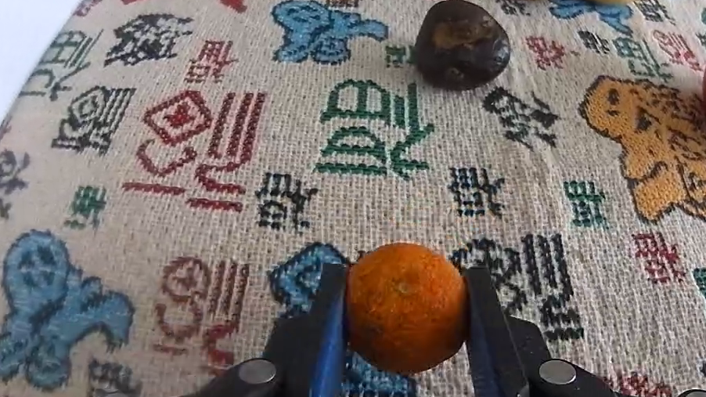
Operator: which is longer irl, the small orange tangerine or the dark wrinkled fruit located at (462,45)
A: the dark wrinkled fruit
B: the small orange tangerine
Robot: A
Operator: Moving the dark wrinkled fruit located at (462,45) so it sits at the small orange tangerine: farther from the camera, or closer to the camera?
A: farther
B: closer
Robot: B
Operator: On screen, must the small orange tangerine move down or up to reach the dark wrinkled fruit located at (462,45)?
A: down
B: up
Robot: B
